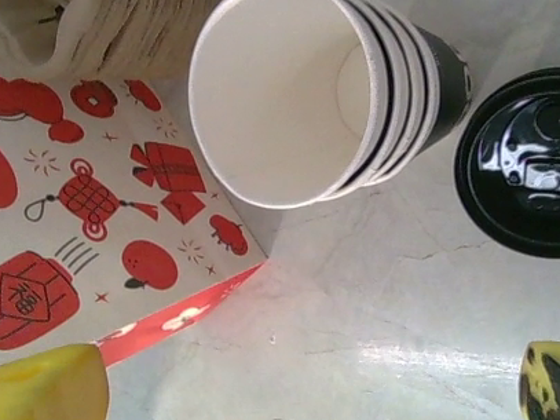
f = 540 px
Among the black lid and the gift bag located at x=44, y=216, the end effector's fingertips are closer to the black lid.
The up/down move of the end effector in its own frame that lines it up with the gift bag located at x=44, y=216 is 3.4 inches down.
